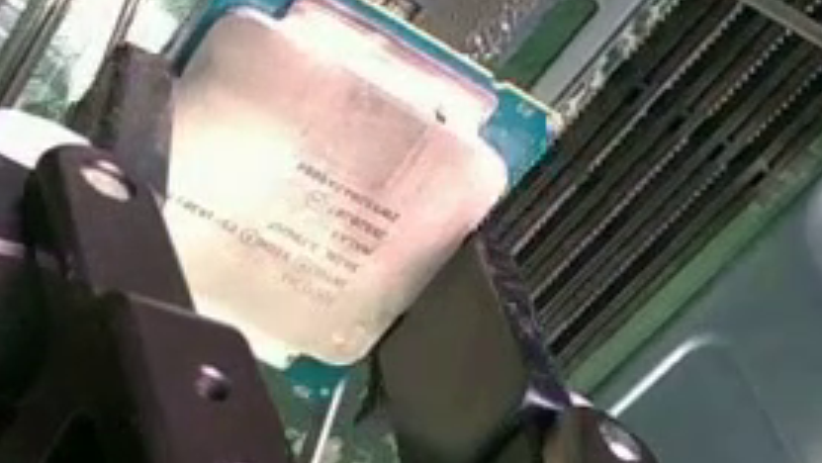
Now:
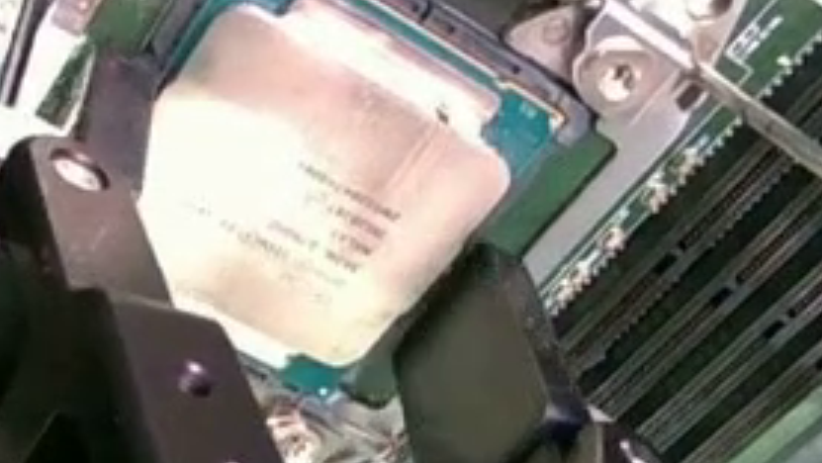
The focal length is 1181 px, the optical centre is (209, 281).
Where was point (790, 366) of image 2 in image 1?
[729, 185]
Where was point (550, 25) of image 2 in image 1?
out of view
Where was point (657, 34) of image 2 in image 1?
out of view
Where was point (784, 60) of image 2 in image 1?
out of view
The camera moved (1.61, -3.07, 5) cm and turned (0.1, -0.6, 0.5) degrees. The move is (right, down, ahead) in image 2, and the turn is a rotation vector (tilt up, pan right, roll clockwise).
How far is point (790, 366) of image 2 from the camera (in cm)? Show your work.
In image 1: (729, 185)
Lens distortion: small
Corrected for the turn = (729, 185) rotated by (-0.1, 0.6, -0.5) degrees = (743, 182)
Parallax in y = 182 - 366 = -184 px
Pixels from centre = 182 - 281 = -99 px
Depth = (focal length · move down - pixels from centre · move ahead) / parallax = (1181 · (-3.07) - (-99) · 5) / (-184) = (-3625.67 - (-495)) / (-184) = -3130.67 / (-184) = 17.0 cm
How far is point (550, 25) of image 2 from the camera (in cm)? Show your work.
In image 1: out of view, so can't triangulate
Estimated depth ≈ 14.0 cm
